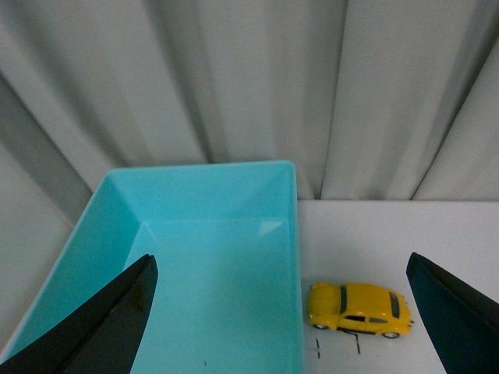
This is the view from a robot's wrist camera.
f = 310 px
Am I to the right of the yellow beetle toy at x=357, y=310, meaning I should slide left? Yes or no? no
how much up/down does the arm need to go, in the tool frame, to face the yellow beetle toy at x=357, y=310 straight on
Use centimetres. Roughly is fine. Write numbers in words. down: eighteen centimetres
How much more must the gripper move forward for its fingers to be level with the yellow beetle toy at x=357, y=310? Use centimetres. Roughly is fine. Write numbers in words. thirteen centimetres
